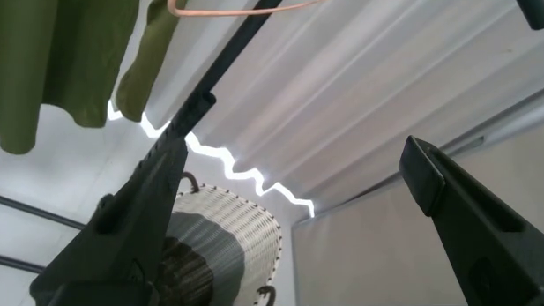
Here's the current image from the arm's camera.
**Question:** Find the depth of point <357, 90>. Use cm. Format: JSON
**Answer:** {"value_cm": 109.5}

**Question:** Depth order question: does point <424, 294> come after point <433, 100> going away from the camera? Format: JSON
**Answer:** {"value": false}

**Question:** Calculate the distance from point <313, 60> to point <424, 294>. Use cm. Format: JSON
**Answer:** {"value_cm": 90.0}

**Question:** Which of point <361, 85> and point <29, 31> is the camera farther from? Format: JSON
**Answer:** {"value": "point <361, 85>"}

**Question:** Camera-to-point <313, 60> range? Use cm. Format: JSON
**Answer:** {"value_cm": 103.1}

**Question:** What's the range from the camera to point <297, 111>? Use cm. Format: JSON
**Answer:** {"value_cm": 118.5}

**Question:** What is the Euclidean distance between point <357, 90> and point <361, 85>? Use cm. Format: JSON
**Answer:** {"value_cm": 2.3}

